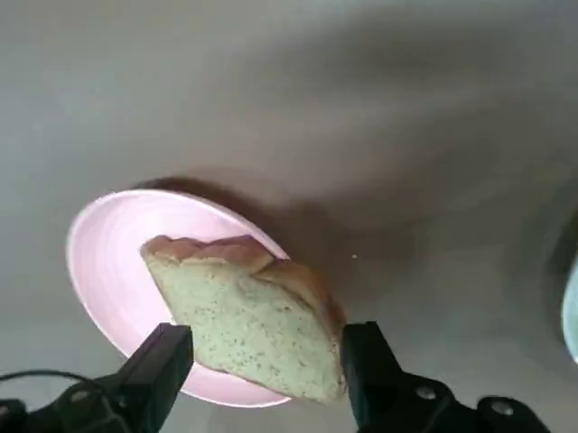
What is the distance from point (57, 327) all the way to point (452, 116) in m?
0.425

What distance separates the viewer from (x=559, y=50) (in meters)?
0.141

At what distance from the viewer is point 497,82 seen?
0.501 ft

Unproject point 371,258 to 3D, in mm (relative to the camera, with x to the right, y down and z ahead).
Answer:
(49, 24, 216)

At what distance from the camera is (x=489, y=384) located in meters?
0.236

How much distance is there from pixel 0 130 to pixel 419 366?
35.2 centimetres

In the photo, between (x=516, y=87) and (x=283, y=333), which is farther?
(x=283, y=333)

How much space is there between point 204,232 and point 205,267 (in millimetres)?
31

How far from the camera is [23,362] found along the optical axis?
0.442m

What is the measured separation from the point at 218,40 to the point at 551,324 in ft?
0.803

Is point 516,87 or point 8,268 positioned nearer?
point 516,87

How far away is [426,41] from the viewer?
6.04 inches

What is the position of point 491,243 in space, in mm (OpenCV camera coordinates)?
(109, 12, 188)

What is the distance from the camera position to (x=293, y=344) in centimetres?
20.3

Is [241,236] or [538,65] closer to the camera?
[538,65]

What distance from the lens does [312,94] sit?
179mm

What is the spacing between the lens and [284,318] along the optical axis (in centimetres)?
19.5

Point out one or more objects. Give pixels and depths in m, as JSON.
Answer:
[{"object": "strong pink plate", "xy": [108, 262], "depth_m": 0.271}]
